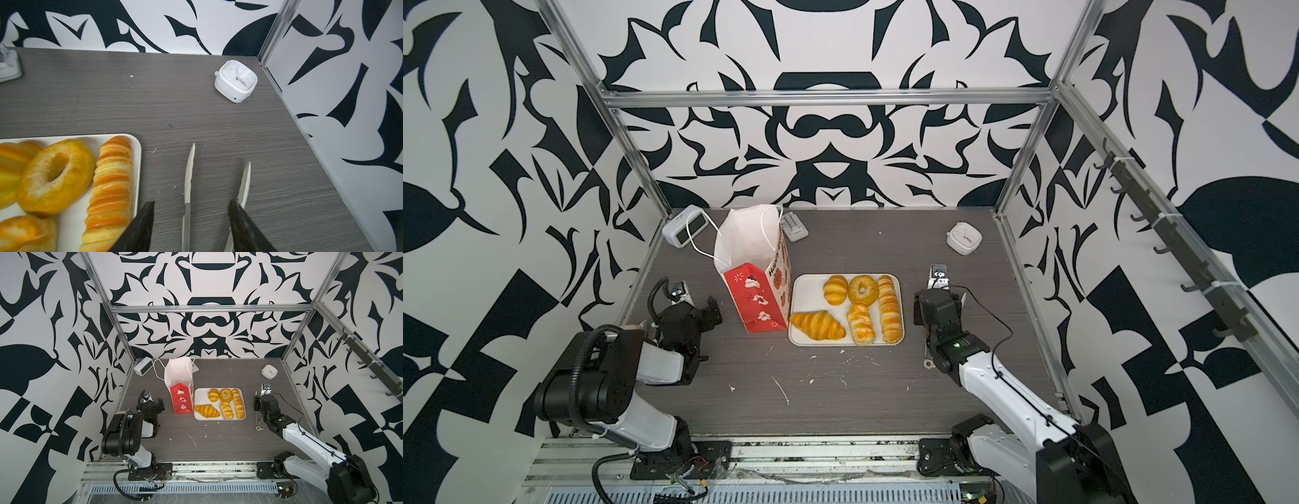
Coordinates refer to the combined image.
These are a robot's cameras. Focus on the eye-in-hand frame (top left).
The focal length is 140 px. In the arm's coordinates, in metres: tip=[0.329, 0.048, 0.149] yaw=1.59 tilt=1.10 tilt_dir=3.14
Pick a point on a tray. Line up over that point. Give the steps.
Tray: at (136, 152)
Spot straight below the gripper: (186, 224)
Offset right in the picture ≈ -0.090 m
Offset up in the picture ≈ 0.099 m
Picture right, in the arm's axes = (cos(yaw), sin(yaw)) = (cos(1.59), sin(1.59)) = (-0.019, 1.000)
Picture up, in the arm's axes = (-sin(yaw), cos(yaw)) = (-1.000, -0.019)
Move = offset right × picture right + offset up × picture up = -0.090 × (-0.019, 1.000) + 0.099 × (-1.000, -0.019) = (-0.097, -0.092) m
Target = tip + move = (0.329, 0.048) + (-0.097, -0.092) = (0.232, -0.044) m
Distance to move = √((-0.097)² + (-0.092)²) = 0.134 m
Already lined up (within 0.02 m)? 0.134 ≥ 0.02, so no
